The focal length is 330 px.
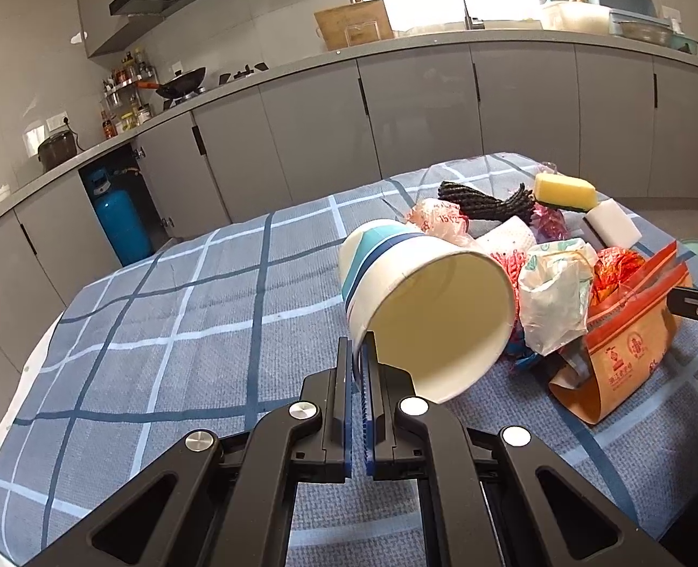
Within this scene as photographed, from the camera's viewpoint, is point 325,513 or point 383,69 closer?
point 325,513

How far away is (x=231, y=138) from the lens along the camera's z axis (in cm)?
133.8

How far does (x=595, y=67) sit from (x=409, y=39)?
739mm

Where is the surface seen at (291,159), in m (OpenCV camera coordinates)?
(-0.251, -0.533, 1.348)

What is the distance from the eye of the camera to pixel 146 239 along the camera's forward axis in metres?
1.681

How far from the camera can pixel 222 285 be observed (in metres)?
0.392

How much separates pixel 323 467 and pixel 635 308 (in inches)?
8.88

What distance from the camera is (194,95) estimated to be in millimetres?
1365

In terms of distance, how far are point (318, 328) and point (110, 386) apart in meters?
0.236

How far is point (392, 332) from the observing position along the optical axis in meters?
0.157

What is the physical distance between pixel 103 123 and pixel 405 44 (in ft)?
6.498

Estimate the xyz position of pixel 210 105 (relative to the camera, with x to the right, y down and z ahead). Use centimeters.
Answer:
(-62.8, -79.0, 125.1)

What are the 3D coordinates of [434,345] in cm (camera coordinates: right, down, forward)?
(4.0, 2.9, 14.9)

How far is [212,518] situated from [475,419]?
0.177m

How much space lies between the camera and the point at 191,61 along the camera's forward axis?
1.606 metres

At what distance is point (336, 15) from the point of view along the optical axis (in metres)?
1.228

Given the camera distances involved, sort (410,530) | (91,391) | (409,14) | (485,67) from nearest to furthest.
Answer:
(410,530)
(91,391)
(485,67)
(409,14)

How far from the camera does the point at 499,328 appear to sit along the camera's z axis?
13.4 centimetres

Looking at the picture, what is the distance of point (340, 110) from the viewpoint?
1.172 metres

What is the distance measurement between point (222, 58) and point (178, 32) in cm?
44.2

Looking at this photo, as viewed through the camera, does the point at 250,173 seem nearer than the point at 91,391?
No

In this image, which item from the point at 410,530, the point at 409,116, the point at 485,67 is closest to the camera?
the point at 410,530

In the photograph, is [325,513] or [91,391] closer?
[325,513]
